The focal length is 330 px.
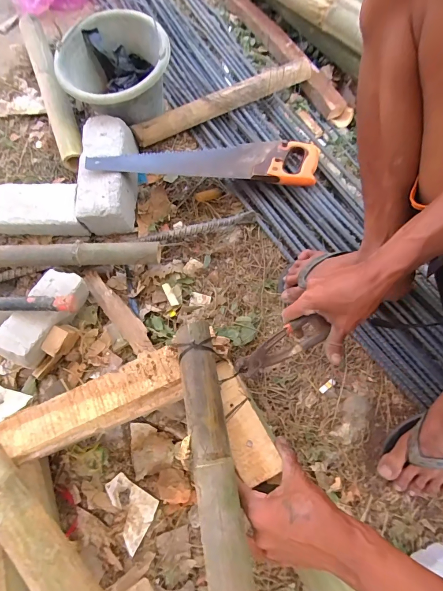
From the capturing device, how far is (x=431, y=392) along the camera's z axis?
0.591 m

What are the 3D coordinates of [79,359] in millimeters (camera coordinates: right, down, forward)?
(-279, 126, 646)

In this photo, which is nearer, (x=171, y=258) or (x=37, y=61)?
(x=171, y=258)

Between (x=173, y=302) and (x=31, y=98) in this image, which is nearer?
(x=173, y=302)

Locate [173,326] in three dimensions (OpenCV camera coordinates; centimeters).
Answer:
(-10.2, 6.5, 69.2)

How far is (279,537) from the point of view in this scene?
1.163 feet

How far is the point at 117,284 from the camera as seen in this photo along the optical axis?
718mm

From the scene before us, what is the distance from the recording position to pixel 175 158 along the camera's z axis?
72.0 centimetres

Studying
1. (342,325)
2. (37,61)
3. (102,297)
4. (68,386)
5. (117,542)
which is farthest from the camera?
(37,61)

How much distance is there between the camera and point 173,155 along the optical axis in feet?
2.385

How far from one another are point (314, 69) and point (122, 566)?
3.815ft

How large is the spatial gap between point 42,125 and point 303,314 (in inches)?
33.73

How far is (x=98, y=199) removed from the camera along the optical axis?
69.1 centimetres

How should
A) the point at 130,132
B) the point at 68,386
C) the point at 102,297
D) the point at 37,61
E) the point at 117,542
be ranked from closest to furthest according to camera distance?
the point at 117,542, the point at 68,386, the point at 102,297, the point at 130,132, the point at 37,61

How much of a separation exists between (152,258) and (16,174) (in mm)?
452

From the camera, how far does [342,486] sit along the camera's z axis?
0.554 m

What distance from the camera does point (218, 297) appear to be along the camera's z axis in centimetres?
70.6

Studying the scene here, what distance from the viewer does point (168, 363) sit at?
0.469 m

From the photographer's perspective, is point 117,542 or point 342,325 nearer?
point 342,325

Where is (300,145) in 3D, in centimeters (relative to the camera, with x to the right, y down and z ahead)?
(18.4, -34.8, 76.4)

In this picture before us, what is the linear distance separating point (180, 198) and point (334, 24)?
59.4 cm

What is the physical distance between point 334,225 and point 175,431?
1.736ft

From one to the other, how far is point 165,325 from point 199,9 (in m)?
1.050
